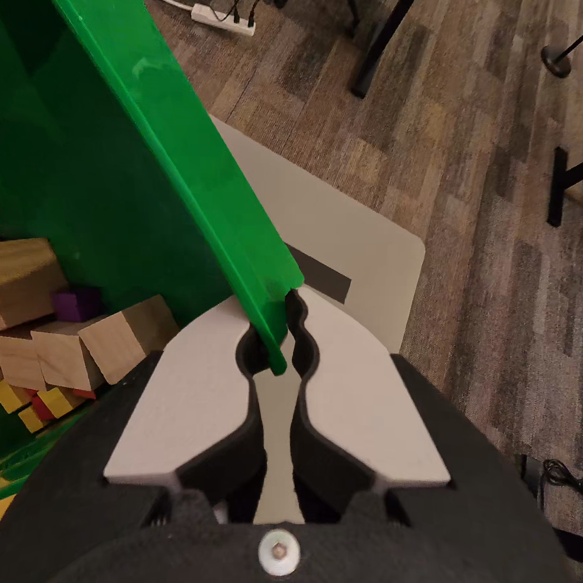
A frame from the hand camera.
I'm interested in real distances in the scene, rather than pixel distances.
The distance from the spot at (518, 381) to the spot at (213, 494) is 186.0 cm.
The scene depth at the spot at (213, 494) is 6.5 cm.
Looking through the camera, the spot at (418, 223) is about 163.6 cm away.
The range offset of the spot at (518, 381) beyond the spot at (114, 76) is 145.5 cm.
As for the spot at (22, 4) and the spot at (90, 439), the farther away is the spot at (22, 4).
The direct distance between the spot at (22, 4) and the spot at (90, 439) works out to 21.4 cm.
